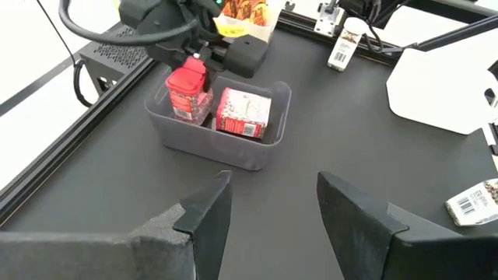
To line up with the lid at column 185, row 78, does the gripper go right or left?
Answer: left
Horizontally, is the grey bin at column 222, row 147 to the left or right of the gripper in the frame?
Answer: left
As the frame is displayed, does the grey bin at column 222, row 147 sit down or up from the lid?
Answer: down
